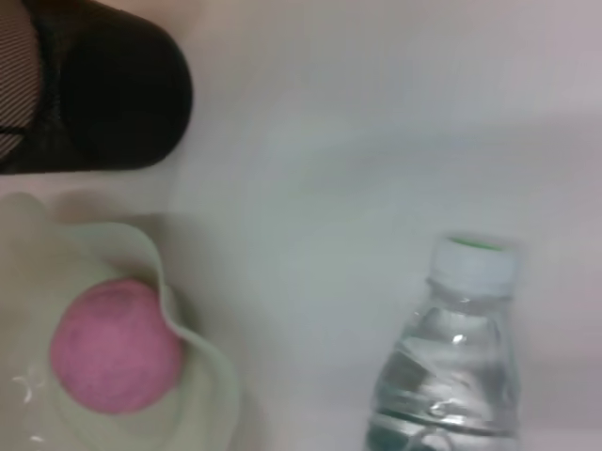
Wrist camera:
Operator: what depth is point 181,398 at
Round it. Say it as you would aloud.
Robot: thirty-one centimetres
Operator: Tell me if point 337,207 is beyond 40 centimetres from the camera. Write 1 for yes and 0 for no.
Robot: 0
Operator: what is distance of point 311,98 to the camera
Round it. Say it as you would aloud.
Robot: twenty-seven centimetres
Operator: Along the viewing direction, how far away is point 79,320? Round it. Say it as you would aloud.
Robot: twenty-seven centimetres
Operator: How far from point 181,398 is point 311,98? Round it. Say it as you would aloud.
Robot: seventeen centimetres
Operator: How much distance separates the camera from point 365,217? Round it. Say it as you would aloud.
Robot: twenty-seven centimetres
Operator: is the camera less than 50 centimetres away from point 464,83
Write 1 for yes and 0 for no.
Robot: 1
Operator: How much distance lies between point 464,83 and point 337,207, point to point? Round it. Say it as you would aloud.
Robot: eight centimetres
